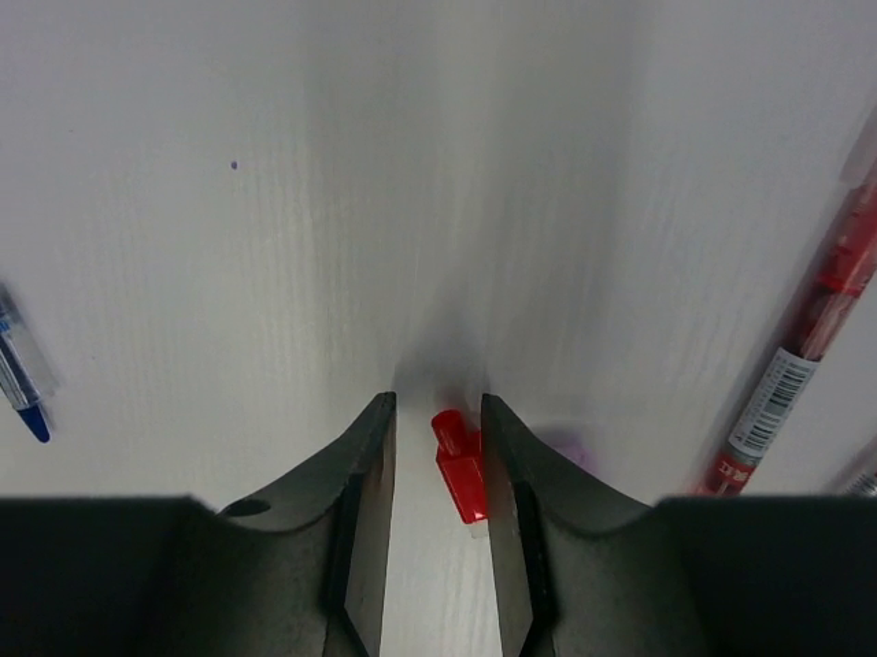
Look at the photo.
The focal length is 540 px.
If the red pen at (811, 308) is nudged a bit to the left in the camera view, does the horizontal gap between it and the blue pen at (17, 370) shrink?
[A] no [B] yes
[B] yes
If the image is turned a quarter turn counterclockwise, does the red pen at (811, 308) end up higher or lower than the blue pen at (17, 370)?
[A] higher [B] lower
[A] higher
